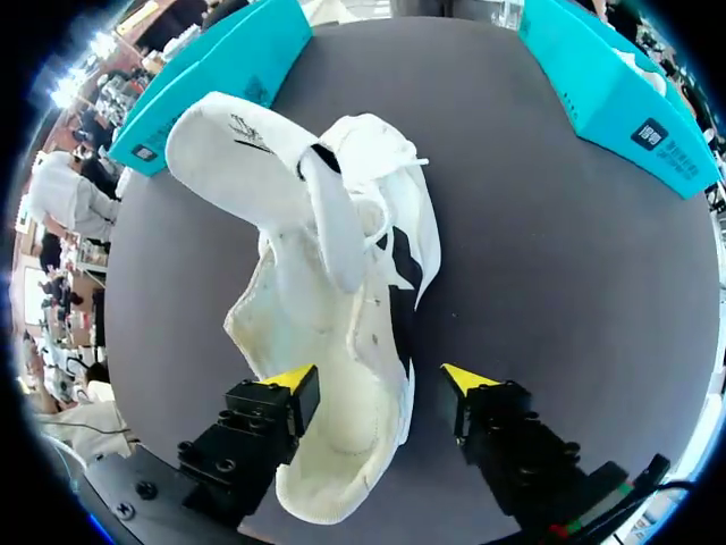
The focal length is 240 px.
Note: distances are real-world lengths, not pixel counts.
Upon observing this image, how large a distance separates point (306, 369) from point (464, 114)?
0.274 metres

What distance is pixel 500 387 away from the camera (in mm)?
78

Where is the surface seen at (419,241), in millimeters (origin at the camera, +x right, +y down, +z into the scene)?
(25, -25, 151)

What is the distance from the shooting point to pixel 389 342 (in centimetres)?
10.1

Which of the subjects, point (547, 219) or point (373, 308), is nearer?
point (373, 308)

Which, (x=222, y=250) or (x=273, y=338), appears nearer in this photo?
(x=273, y=338)

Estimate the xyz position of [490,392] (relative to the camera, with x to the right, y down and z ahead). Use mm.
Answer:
(42, 43, 77)

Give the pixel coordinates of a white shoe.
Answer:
(330, 342)

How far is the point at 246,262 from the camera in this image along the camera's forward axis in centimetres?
22.3

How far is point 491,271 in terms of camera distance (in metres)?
0.185

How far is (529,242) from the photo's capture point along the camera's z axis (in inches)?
7.13

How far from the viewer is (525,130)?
190 millimetres

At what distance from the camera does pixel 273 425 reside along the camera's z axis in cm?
6.1

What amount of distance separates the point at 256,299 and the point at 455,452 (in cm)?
21.0

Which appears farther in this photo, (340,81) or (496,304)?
(340,81)

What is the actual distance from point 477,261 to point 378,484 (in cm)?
23.8

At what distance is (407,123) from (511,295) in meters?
0.198

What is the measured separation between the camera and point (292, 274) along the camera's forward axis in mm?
109
